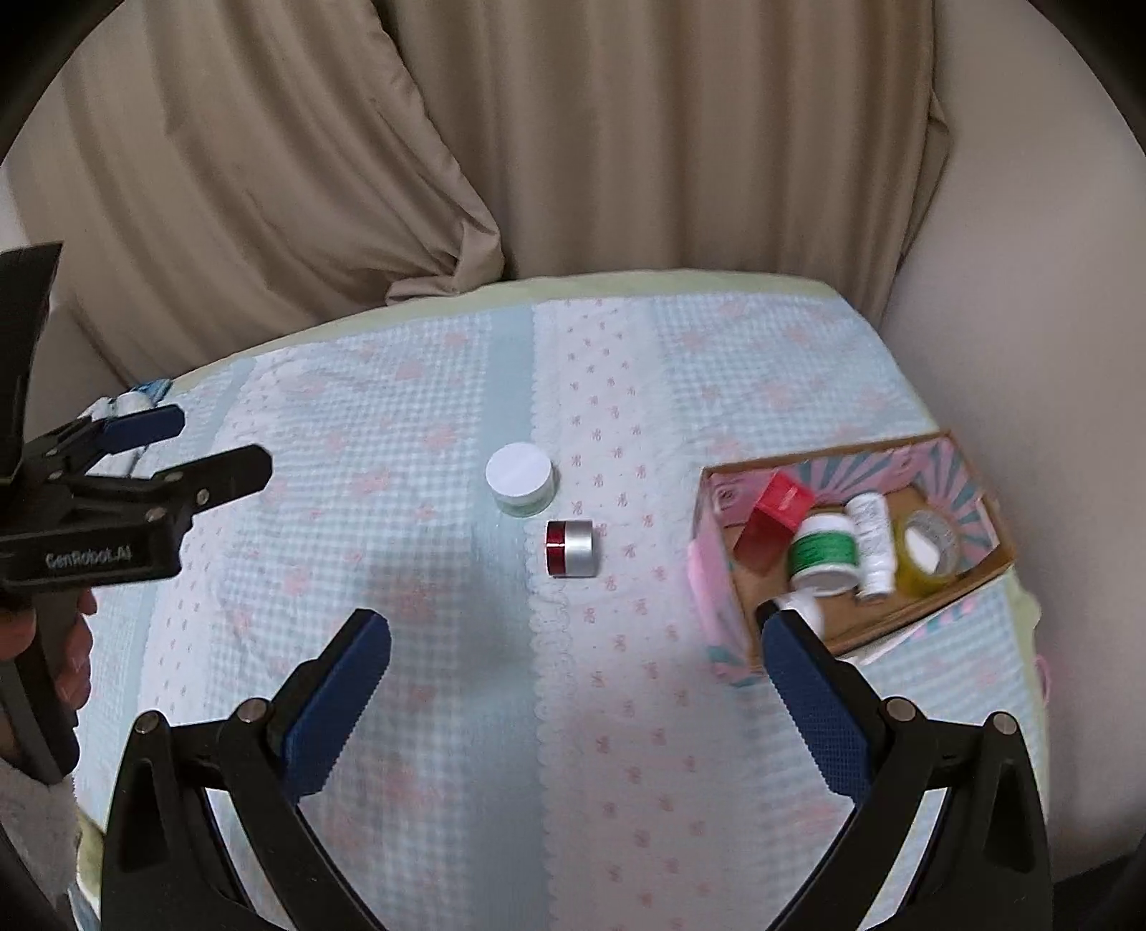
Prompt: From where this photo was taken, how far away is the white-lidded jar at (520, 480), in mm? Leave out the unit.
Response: 438

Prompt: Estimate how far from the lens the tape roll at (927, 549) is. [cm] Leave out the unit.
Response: 35.3

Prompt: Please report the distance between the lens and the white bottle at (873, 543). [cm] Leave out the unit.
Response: 34.9

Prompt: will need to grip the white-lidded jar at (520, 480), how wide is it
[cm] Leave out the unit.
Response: 6.9

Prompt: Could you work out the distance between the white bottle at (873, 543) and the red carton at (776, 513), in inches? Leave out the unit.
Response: 5.4

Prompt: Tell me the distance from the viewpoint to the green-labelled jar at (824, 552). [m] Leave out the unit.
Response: 0.332

